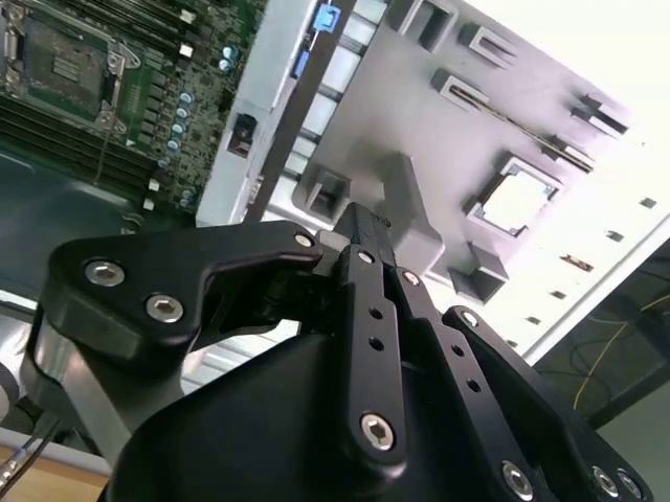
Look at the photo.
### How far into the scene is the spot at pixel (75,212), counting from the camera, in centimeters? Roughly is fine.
Approximately 34 cm

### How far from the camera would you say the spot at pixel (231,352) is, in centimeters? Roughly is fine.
Approximately 49 cm

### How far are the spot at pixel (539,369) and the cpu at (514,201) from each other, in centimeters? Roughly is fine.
Approximately 155 cm

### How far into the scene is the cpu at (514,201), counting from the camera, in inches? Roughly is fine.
Approximately 14 in

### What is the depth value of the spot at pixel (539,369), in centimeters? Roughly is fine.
Approximately 165 cm

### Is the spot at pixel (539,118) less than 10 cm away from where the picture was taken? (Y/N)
N

